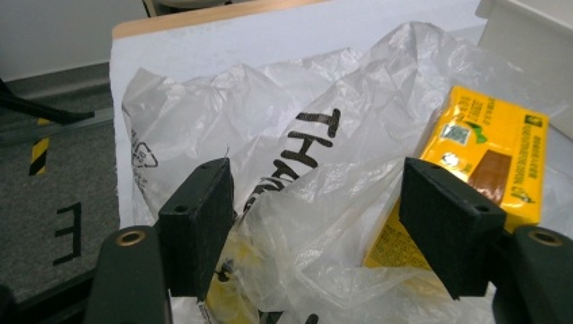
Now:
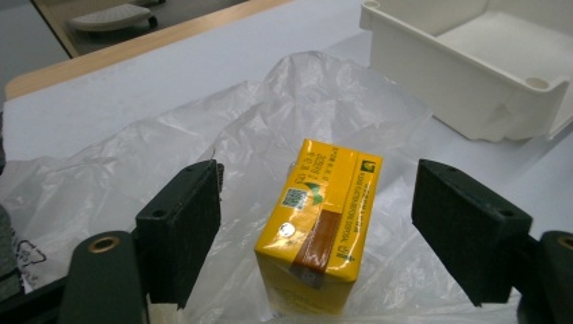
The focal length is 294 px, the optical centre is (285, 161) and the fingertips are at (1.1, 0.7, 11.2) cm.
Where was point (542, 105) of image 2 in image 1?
out of view
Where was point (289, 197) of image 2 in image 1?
[449, 132]
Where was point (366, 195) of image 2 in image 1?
[537, 145]
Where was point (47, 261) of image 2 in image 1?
[158, 167]
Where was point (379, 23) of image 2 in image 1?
[502, 10]
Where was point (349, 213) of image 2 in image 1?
[519, 159]
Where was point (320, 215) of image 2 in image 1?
[485, 154]
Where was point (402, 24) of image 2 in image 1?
[535, 12]
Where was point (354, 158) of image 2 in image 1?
[516, 111]
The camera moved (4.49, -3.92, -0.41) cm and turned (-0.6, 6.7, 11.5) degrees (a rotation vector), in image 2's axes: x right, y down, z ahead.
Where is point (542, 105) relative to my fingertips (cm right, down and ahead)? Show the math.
Match in image 1: out of view, so can't triangulate
Estimated depth ≈ 22.3 cm
Right of the camera ≈ 19.8 cm
Down from the camera ≈ -4.3 cm
Offset = (right, down, depth) - fingertips = (19.8, -4.3, 22.3) - (1.1, 0.7, 11.2) = (18.7, -5.0, 11.1) cm
Would closing now pinch that exact spot? no
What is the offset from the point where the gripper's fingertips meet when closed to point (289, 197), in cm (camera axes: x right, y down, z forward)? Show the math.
Match in image 1: (449, 132)
Lens distortion: small
Corrected for the turn = (449, 132) rotated by (0.6, -6.7, -11.5) degrees = (398, 103)
Disparity in x = 398 - 289 = 109 px
Pixels from centre = 398 - 285 = 113 px
Depth = (focal length * move right - pixels from centre * move ahead) / disparity = (294 * 4.49 - 113 * (-0.41)) / 109 = (1320.06 - (-46.33)) / 109 = 1366.39 / 109 = 12.5 cm
Right of the camera = (x - centre x) * depth / focal length = (289 - 285) * 12.5 / 294 = 0.2 cm
Down from the camera = (y - centre y) * depth / focal length = (197 - 161) * 12.5 / 294 = 1.5 cm
Offset = (right, down, depth) - fingertips = (0.2, 1.5, 12.5) - (1.1, 0.7, 11.2) = (-0.9, 0.8, 1.3) cm
Would closing now pinch that exact spot? maybe
